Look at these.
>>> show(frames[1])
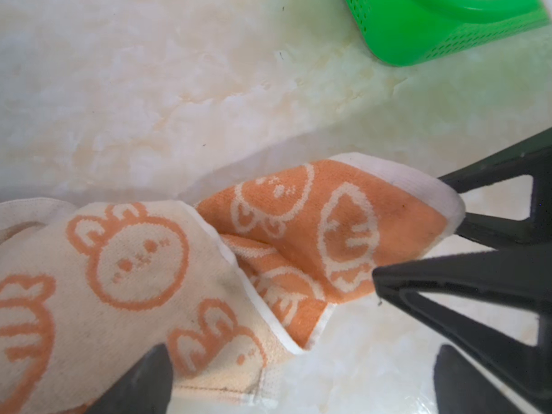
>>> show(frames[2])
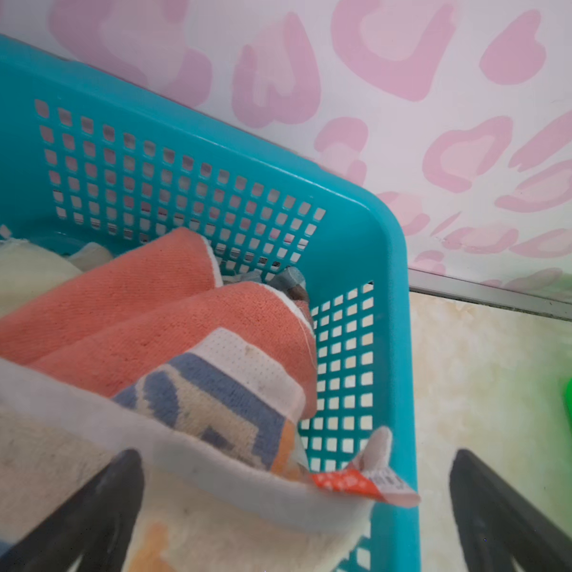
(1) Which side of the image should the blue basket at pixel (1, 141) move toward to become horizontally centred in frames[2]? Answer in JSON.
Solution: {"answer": "right"}
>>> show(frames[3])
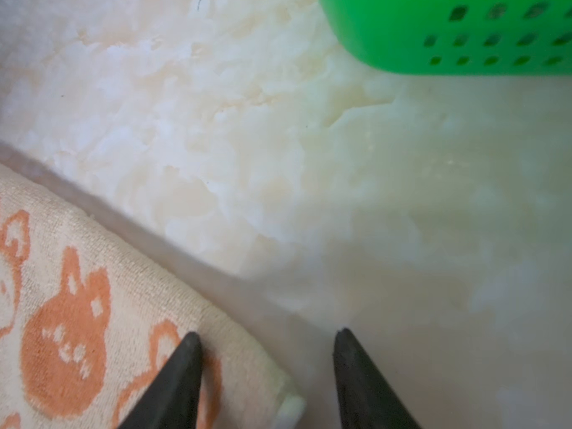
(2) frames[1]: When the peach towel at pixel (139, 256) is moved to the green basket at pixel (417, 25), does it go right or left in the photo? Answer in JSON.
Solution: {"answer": "right"}
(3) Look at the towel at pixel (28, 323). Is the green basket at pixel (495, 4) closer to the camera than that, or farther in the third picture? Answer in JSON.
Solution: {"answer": "closer"}
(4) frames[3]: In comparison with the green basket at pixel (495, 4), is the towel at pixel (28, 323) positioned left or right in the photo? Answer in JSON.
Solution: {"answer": "left"}
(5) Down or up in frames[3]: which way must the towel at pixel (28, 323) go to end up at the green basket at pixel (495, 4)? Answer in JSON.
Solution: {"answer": "up"}
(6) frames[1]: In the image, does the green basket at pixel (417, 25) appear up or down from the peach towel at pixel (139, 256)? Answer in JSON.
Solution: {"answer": "up"}
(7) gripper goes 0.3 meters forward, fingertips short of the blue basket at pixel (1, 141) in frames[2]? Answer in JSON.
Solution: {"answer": false}
